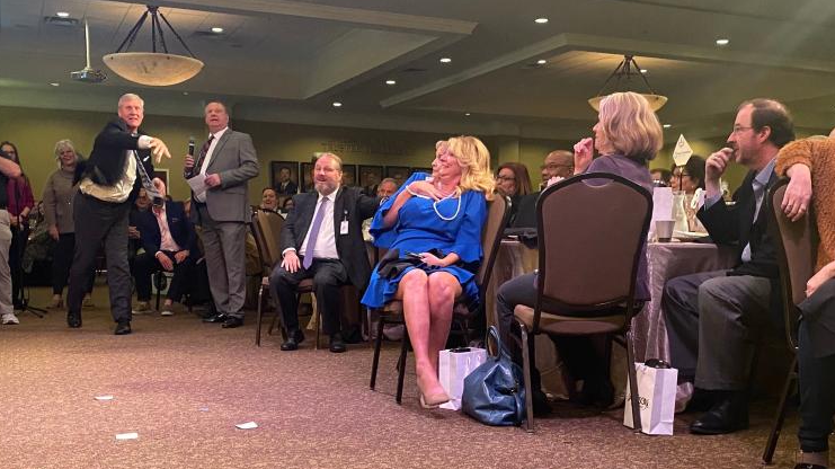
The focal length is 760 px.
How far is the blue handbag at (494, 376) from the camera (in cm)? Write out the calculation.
Endpoints: (492, 332), (492, 426)
Actual size: about 34.3 cm
Apparent size = 426 - 332 = 94 px
Distance from the camera = focal length * actual size / apparent size = 760 * 34.3 / 94 = 277.3 cm
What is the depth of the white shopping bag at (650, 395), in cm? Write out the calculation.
Endpoints: (648, 363), (648, 435)
Actual size: about 24.5 cm
Apparent size = 435 - 363 = 72 px
Distance from the camera = focal length * actual size / apparent size = 760 * 24.5 / 72 = 258.6 cm
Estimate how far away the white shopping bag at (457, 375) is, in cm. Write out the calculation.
Endpoints: (457, 348), (457, 410)
Actual size: about 24.1 cm
Apparent size = 410 - 348 = 62 px
Distance from the camera = focal length * actual size / apparent size = 760 * 24.1 / 62 = 295.4 cm
